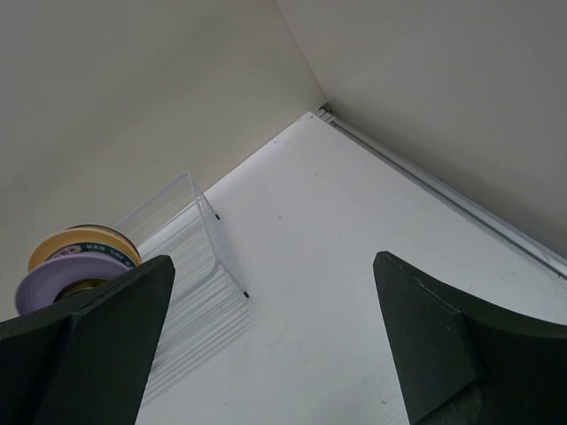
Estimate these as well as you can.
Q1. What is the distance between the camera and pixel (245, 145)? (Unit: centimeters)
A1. 83

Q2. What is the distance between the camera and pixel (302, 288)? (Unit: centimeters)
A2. 52

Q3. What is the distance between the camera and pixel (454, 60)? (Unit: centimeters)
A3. 37

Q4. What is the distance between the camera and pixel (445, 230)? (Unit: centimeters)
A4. 47

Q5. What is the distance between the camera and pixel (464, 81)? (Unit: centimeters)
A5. 38

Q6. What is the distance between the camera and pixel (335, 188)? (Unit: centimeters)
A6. 62

